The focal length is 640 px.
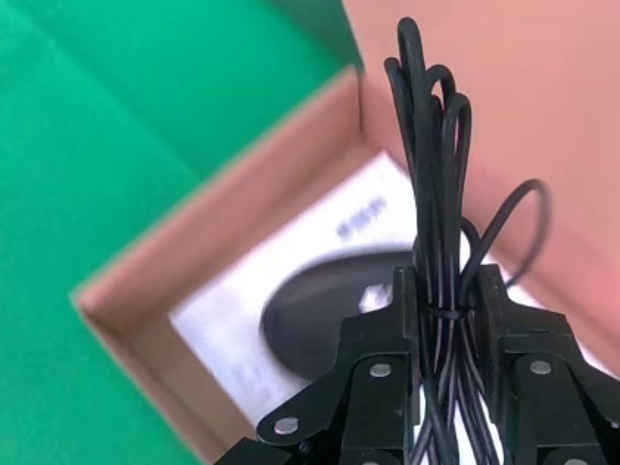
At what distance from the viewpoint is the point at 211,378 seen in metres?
0.32

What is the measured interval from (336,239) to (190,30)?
7.17 inches

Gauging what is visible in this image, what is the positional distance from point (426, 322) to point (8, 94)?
0.36 metres

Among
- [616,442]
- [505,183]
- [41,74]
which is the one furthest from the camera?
[41,74]

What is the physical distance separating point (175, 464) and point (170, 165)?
0.556ft

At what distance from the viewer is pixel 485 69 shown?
31.8cm

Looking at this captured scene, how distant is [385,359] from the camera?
11.4cm

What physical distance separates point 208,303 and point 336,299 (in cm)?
6.7

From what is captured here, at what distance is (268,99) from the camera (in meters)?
0.41

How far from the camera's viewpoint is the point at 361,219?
35.6 centimetres

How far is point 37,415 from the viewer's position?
0.33 meters

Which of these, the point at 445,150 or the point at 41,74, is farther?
the point at 41,74

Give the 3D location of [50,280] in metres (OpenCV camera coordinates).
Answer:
(-0.136, 0.026, 0.363)

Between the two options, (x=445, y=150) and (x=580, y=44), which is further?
(x=580, y=44)

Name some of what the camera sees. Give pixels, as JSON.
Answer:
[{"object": "mouse cord", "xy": [436, 187]}]

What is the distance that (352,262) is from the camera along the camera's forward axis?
33.5 cm

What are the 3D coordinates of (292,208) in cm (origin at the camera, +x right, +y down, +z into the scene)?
(-0.9, -1.3, 35.9)

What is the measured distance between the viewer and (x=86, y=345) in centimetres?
34.5
